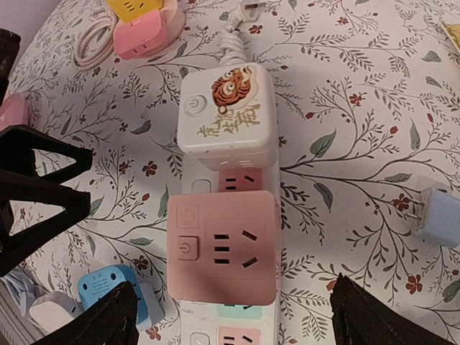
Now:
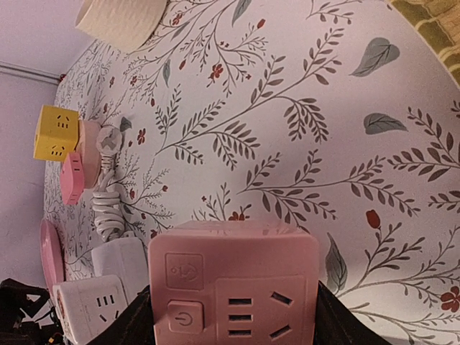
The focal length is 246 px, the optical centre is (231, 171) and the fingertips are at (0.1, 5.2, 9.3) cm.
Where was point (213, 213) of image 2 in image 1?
[336, 91]
